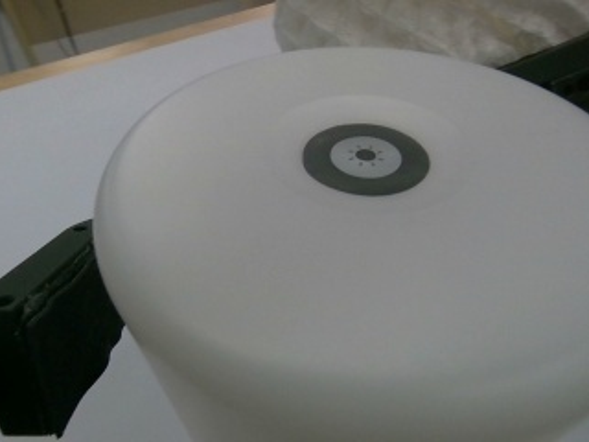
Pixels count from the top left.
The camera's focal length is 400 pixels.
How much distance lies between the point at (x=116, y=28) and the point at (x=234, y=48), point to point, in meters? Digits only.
1.27
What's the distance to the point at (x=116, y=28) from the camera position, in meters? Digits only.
1.40
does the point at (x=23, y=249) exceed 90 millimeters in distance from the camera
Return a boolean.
True
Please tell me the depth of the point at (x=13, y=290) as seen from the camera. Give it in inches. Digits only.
3
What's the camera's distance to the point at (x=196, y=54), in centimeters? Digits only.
38
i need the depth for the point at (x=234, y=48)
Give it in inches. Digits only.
15
